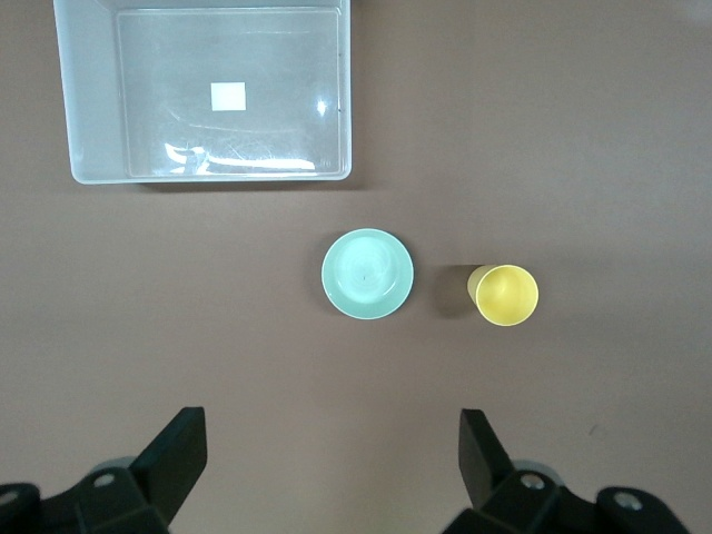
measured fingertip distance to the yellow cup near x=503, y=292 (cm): 45
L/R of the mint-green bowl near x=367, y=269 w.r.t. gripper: right
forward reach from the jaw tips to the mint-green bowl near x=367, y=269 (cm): 44
